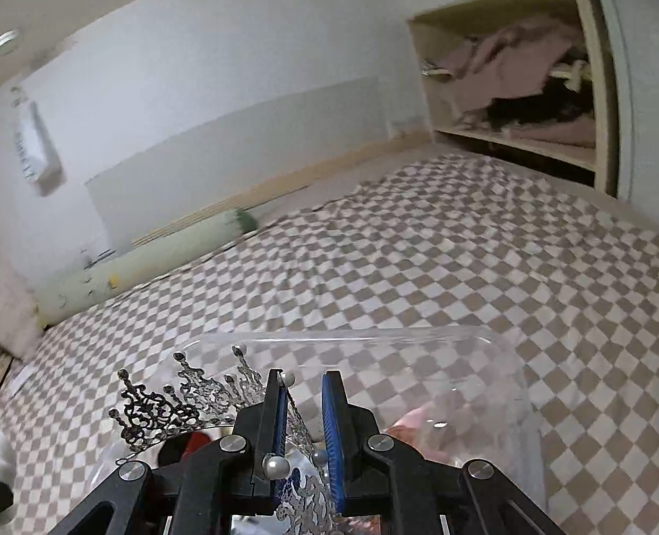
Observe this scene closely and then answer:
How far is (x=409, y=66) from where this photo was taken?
116.4 cm

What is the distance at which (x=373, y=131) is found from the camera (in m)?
1.250

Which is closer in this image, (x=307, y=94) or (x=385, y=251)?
(x=385, y=251)

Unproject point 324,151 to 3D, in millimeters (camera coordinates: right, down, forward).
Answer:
(-13, -451, 1218)

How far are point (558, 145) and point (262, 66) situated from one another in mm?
1039

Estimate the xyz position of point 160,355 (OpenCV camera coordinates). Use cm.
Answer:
(-38.8, 19.9, 66.1)

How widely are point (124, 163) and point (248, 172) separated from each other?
46.0 centimetres

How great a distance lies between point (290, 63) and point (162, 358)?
1046 millimetres

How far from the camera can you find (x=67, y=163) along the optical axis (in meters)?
0.848

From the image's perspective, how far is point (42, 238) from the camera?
89.9cm

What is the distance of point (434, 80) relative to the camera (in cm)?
118.7

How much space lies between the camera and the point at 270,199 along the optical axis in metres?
1.210

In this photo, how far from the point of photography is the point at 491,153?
1.105 metres

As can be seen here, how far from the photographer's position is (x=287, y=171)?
1.199 m

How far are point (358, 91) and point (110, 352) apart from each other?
1238mm

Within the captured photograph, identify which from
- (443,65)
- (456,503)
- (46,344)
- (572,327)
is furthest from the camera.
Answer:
(443,65)

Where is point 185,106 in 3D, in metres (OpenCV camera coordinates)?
(-0.478, -0.565, 0.953)

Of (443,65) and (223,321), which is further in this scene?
(443,65)

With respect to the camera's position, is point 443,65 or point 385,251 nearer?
point 385,251

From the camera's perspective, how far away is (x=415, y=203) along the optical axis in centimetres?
93.4

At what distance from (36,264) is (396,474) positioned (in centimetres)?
145.8

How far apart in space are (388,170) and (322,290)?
0.658 m

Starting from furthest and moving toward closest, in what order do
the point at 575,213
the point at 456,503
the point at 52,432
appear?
the point at 575,213 → the point at 52,432 → the point at 456,503
